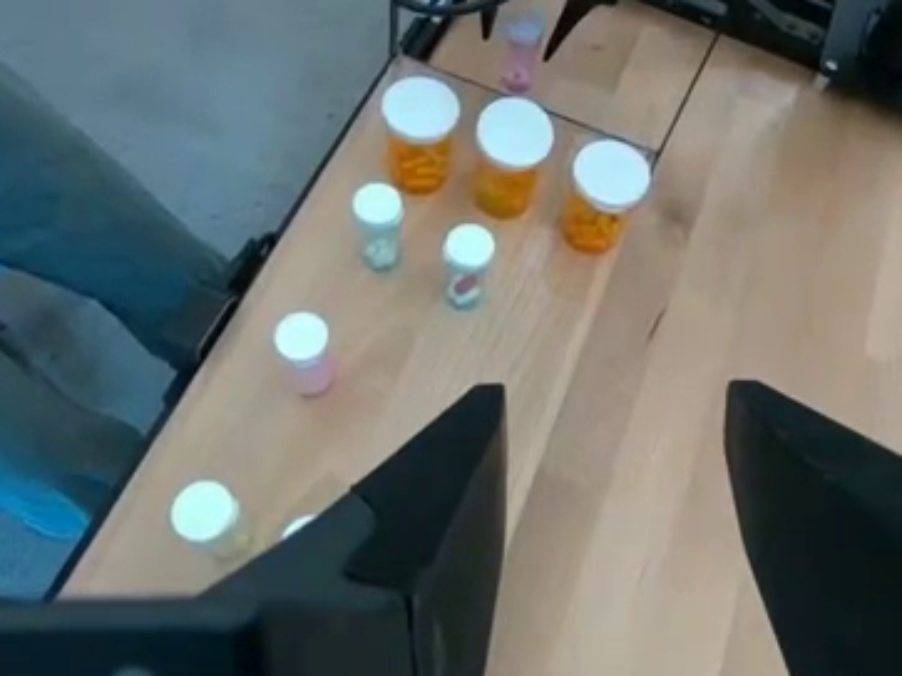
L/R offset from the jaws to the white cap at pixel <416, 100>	3.6 in left
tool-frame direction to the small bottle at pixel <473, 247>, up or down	down
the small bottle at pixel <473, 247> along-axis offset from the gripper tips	12.8 in
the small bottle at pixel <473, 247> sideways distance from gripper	2.1 in left
